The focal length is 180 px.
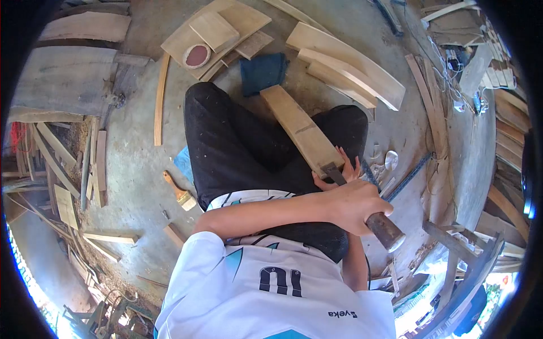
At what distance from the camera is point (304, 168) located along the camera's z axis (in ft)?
1.520

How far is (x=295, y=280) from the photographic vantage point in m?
0.284

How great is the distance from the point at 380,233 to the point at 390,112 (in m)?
0.677

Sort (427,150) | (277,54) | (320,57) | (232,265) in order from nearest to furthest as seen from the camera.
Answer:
(232,265) → (320,57) → (277,54) → (427,150)

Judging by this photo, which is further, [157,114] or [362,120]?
[157,114]

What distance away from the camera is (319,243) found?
31.9 cm

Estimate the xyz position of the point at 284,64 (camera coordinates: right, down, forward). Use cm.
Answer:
(5.6, -40.0, 55.0)

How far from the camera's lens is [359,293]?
267 mm

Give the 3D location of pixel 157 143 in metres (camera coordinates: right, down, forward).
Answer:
(-0.445, -0.118, 0.586)

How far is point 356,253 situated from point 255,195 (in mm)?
286

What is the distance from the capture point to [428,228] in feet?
2.573

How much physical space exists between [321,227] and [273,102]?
38.4 cm

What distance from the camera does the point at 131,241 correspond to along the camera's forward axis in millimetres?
641

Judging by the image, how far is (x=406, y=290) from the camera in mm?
943

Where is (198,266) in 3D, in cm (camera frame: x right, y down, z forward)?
(-11.0, 14.4, 22.5)

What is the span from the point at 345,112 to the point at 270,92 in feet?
0.816

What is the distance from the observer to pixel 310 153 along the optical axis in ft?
1.387

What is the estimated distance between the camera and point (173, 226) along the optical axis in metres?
0.675

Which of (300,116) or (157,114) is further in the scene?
(157,114)

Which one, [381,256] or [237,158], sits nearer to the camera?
[237,158]

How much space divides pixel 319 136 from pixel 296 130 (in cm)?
6.5

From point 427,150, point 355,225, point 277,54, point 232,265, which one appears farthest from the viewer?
point 427,150

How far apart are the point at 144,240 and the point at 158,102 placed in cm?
69.0
